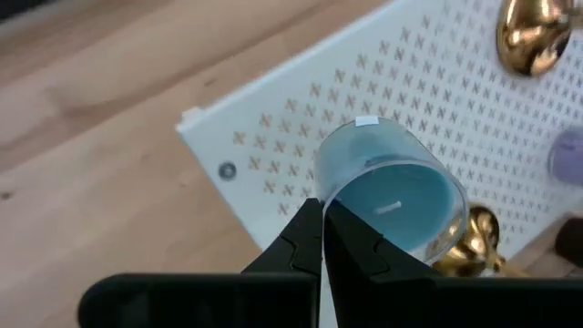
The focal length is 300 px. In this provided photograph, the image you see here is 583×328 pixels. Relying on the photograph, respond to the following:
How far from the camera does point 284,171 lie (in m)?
0.16

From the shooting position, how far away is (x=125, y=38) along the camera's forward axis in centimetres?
25.2

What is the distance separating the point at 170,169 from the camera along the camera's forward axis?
11.41 inches

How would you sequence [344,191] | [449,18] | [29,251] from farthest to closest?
1. [29,251]
2. [449,18]
3. [344,191]

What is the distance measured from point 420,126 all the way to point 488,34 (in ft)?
0.25

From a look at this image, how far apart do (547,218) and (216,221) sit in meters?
0.31

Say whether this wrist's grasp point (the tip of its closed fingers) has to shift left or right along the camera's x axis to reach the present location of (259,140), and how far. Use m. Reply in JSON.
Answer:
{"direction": "left", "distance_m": 0.028}

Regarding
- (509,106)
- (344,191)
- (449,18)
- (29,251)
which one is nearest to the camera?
(344,191)

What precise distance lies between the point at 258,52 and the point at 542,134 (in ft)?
0.83

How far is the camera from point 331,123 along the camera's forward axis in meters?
0.17

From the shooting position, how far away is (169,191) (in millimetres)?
294

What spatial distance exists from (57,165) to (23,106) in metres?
0.05

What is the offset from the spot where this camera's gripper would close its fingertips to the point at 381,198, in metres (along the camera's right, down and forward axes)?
(0.023, -0.007, 0.002)

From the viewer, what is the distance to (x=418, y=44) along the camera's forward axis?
0.568ft

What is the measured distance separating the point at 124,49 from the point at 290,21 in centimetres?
15.6

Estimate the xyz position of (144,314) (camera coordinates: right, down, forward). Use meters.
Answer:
(-0.018, 0.018, 0.036)

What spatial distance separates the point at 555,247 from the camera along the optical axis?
548 millimetres

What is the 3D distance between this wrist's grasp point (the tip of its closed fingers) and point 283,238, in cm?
3.7

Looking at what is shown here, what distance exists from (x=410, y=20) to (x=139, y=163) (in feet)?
0.83

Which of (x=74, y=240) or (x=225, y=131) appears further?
(x=74, y=240)

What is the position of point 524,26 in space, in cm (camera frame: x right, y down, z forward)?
(14.9, -9.0, 18.9)

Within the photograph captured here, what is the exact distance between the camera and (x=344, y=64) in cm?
16.0

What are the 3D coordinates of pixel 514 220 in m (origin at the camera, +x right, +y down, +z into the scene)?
(0.183, 0.045, 0.242)

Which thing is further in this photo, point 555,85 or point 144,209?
point 144,209

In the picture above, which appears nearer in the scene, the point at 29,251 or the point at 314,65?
the point at 314,65

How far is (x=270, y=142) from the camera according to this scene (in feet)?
0.51

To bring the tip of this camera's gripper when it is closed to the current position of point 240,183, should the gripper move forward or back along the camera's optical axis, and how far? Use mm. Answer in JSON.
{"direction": "forward", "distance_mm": 47}
